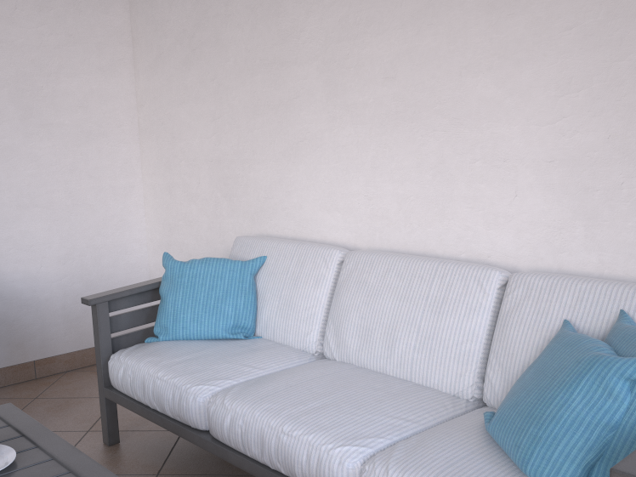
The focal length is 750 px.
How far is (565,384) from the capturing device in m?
1.67

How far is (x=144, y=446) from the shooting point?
289 cm

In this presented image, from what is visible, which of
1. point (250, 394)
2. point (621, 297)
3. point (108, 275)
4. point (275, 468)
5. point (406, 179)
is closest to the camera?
point (621, 297)

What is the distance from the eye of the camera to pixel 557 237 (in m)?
2.27

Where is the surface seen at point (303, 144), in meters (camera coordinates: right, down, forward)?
(-0.06, -0.38, 3.06)

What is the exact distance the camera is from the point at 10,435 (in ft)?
6.01

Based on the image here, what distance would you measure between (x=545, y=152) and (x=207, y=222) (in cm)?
185

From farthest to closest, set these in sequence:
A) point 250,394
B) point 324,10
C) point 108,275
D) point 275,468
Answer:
point 108,275
point 324,10
point 250,394
point 275,468

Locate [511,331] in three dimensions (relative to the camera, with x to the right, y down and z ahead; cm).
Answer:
(53, 26, 211)

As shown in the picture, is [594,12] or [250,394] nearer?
[594,12]

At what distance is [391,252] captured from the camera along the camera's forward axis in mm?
2772

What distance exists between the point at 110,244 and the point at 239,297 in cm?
138

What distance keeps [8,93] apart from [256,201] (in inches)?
52.6

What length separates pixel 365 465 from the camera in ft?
6.03

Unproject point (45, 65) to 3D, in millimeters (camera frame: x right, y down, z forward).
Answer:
(-1340, -853, 3671)

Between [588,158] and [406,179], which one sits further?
[406,179]

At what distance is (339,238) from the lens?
2968mm

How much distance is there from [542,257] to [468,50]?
69 centimetres

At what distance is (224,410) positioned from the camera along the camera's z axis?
2252 mm

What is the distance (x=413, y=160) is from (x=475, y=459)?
1.18m

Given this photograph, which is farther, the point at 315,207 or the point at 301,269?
the point at 315,207

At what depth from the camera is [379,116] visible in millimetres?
2735

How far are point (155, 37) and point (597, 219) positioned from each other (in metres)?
2.48
